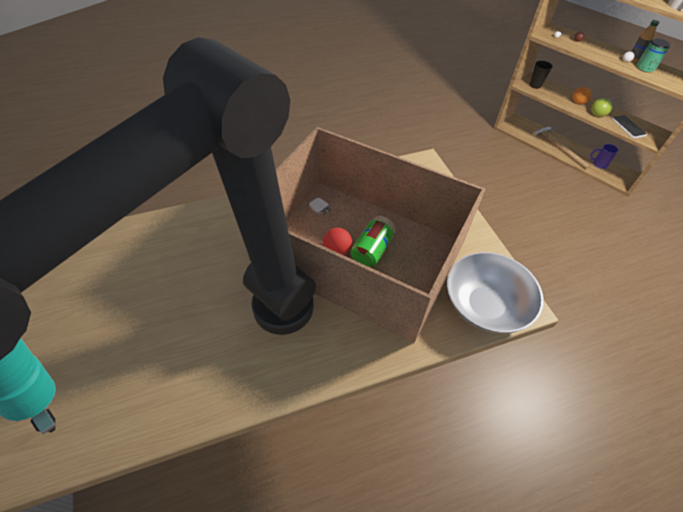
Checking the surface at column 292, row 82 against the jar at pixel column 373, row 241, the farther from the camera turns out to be the surface at column 292, row 82.
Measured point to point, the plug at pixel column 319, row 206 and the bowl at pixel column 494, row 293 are 45.0 centimeters apart.
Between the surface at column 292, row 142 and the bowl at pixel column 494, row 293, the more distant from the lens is the surface at column 292, row 142.
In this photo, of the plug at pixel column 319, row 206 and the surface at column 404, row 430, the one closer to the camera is the plug at pixel column 319, row 206.
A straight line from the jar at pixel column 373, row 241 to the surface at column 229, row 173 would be 44.9 centimeters long.
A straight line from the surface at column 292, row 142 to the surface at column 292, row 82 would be 56.9 centimeters long.
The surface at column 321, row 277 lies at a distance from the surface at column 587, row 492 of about 114.0 centimeters.
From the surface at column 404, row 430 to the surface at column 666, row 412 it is 90.3 centimeters.
